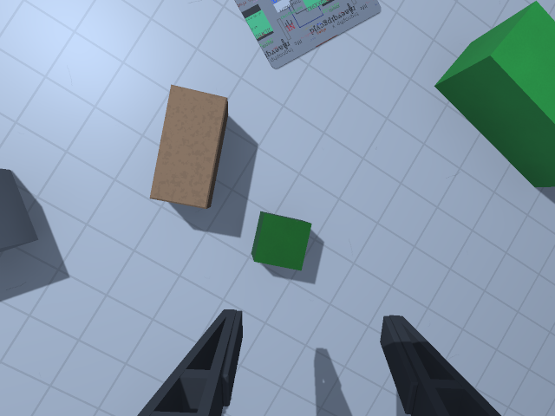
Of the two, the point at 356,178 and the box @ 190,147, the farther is the point at 356,178.
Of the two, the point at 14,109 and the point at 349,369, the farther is the point at 349,369.
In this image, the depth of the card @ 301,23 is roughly 9 inches.
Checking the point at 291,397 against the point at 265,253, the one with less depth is the point at 265,253.
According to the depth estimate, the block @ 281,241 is 8 inches from the camera.
